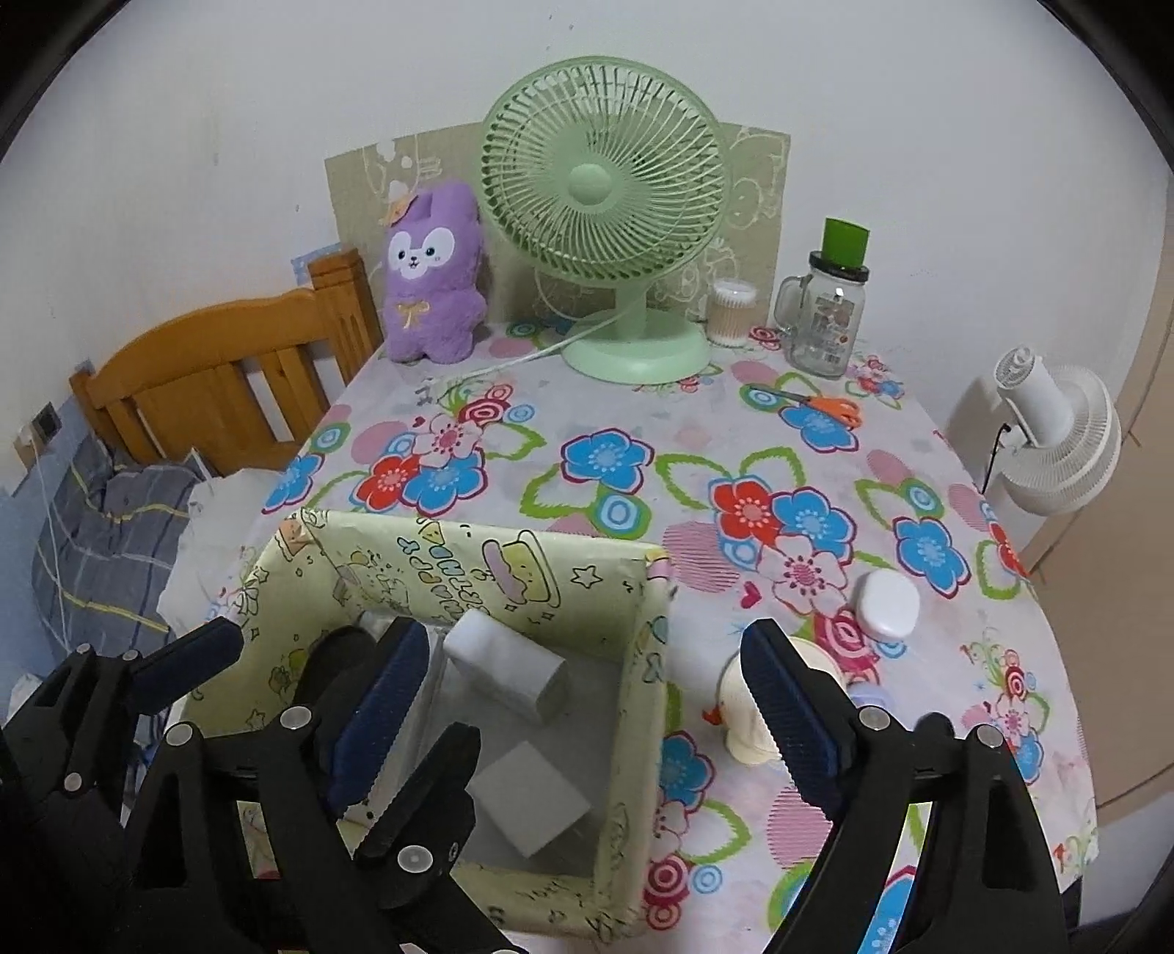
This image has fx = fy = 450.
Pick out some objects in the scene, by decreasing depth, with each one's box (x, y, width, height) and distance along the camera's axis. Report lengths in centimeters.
1. cotton swab container: [706, 279, 52, 68], 49.1 cm
2. purple plush toy: [382, 181, 105, 183], 46.4 cm
3. glass mason jar: [775, 252, 94, 127], 44.1 cm
4. orange scissors: [780, 392, 82, 38], 42.1 cm
5. green desk fan: [478, 57, 252, 328], 27.2 cm
6. cream round object: [856, 569, 64, 73], 24.5 cm
7. cream round object: [718, 637, 128, 128], 20.3 cm
8. white small box: [444, 609, 125, 116], 19.1 cm
9. white small box: [467, 742, 124, 117], 16.7 cm

